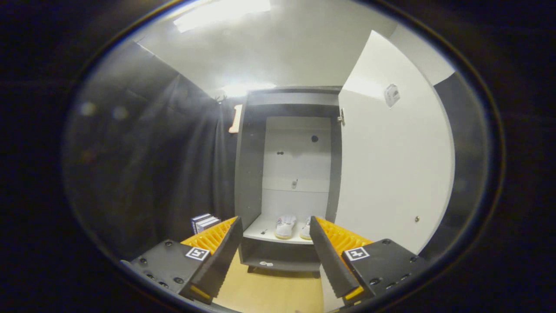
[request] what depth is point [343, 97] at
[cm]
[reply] 38.4 cm
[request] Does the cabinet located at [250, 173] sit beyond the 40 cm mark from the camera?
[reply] yes
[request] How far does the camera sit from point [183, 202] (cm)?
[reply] 74.9 cm
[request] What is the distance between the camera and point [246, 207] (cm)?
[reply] 51.2 cm
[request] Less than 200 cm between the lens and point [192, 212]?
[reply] yes
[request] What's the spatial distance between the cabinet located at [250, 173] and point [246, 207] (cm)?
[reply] 15.2 cm
